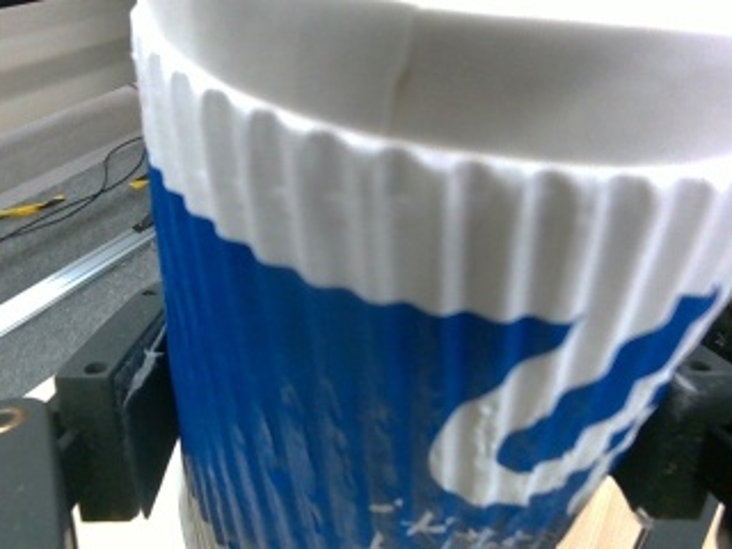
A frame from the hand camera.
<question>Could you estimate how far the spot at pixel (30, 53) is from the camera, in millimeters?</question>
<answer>I'd say 1299 millimeters.</answer>
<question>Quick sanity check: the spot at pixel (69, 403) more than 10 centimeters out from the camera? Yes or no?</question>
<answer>no</answer>
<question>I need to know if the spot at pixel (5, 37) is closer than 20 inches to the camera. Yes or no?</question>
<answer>no</answer>
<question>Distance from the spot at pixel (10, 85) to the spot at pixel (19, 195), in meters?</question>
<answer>roughly 0.373 meters</answer>
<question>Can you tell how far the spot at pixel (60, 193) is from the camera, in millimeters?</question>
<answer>Looks like 1559 millimeters.</answer>
